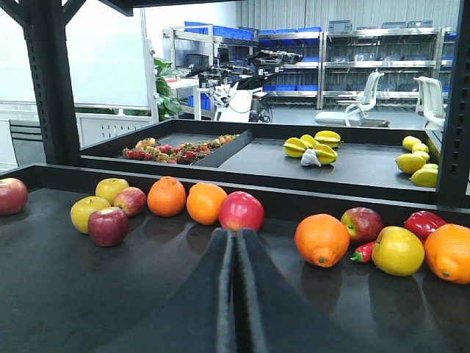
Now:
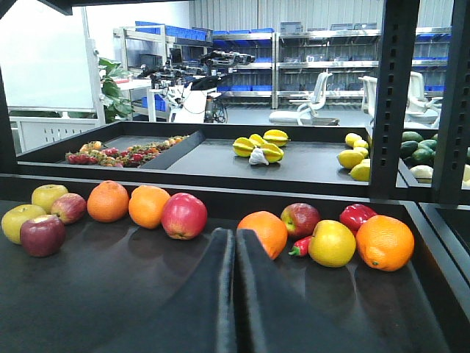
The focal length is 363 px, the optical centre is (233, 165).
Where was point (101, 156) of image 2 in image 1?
[156, 152]
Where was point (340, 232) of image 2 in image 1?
[407, 239]
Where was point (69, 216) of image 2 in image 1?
[130, 209]
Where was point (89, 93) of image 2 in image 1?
[144, 91]
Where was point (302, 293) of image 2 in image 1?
[368, 301]
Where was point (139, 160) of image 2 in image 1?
[192, 158]
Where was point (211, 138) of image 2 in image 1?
[260, 138]
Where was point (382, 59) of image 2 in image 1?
[457, 59]
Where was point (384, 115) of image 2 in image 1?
[457, 117]
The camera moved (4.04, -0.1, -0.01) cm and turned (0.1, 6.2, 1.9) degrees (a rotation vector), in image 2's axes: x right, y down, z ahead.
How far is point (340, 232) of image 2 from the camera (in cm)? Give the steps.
Match in image 1: (407, 239)
Lens distortion: small
Without the rotation = (407, 239) rotated by (-0.1, -6.2, -1.9) degrees = (363, 231)
Disparity in x = 363 - 340 = 23 px
Pixels from centre = 363 - 233 = 130 px
Depth = (focal length * move right - pixels from centre * move ahead) / disparity = (363 * 4.04 - 130 * (-0.01)) / 23 = (1466.52 - (-1.3)) / 23 = 1467.82 / 23 = 63.8 cm
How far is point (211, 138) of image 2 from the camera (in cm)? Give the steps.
Match in image 1: (260, 138)
Lens distortion: small
Without the rotation = (260, 138) rotated by (-0.1, -6.2, -1.9) degrees = (220, 138)
Disparity in x = 220 - 211 = 9 px, too small to triangulate
Estimated depth ≈ 167.8 cm
